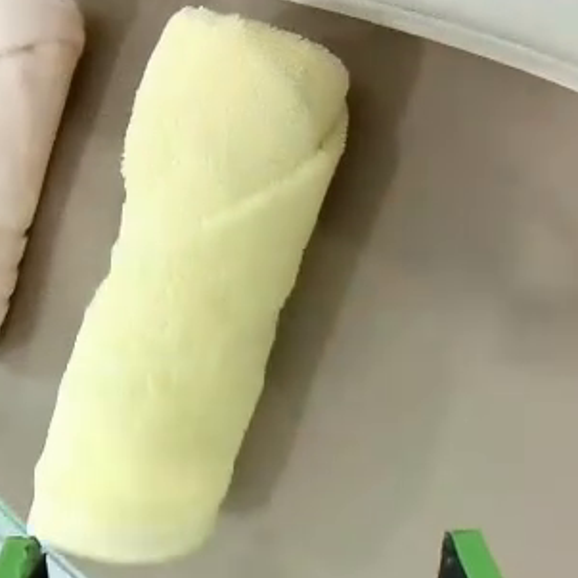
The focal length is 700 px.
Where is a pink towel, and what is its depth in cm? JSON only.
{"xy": [8, 50], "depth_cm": 29.2}
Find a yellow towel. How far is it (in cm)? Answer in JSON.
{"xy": [238, 123], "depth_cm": 22.3}
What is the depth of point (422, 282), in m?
0.261
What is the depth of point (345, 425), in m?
0.284
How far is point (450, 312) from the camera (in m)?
0.257
